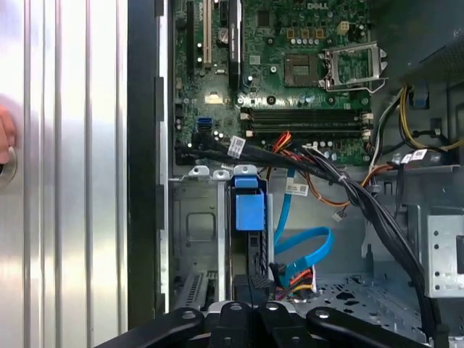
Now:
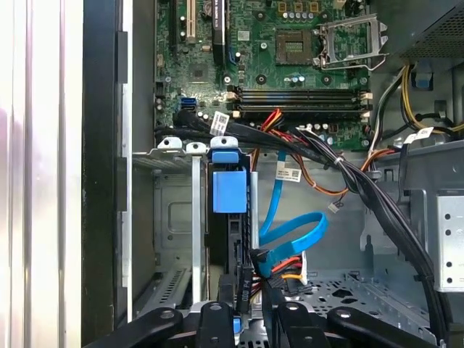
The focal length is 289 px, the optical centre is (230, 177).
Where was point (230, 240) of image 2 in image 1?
[250, 253]
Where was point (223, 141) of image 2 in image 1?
[244, 169]
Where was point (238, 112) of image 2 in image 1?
[250, 132]
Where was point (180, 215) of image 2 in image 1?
[197, 224]
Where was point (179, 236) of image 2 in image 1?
[196, 244]
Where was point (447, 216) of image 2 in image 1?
[436, 233]
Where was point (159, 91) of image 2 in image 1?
[178, 112]
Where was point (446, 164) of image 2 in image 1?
[438, 185]
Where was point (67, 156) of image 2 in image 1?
[93, 170]
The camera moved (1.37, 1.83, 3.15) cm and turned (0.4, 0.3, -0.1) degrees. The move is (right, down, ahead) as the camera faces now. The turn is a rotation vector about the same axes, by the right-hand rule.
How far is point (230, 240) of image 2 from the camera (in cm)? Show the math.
Match in image 1: (250, 253)
Lens distortion: small
With the camera's turn undone = (250, 253) rotated by (-0.4, -0.3, 0.1) degrees = (248, 255)
Disparity in x = 248 - 230 = 18 px
Pixels from centre = 248 - 230 = 18 px
Depth = (focal length · move right - pixels from centre · move ahead) / disparity = (289 · 1.37 - 18 · 3.15) / 18 = (395.93 - 56.7) / 18 = 339.23 / 18 = 18.8 cm
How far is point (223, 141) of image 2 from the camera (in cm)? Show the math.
Match in image 1: (244, 169)
Lens distortion: small
With the camera's turn undone = (244, 169) rotated by (-0.4, -0.3, 0.1) degrees = (242, 171)
Disparity in y = 171 - 141 = 30 px
Pixels from centre = 171 - 177 = -6 px
Depth = (focal length · move down - pixels from centre · move ahead) / disparity = (289 · 1.83 - (-6) · 3.15) / 30 = (528.87 - (-18.9)) / 30 = 547.77 / 30 = 18.3 cm
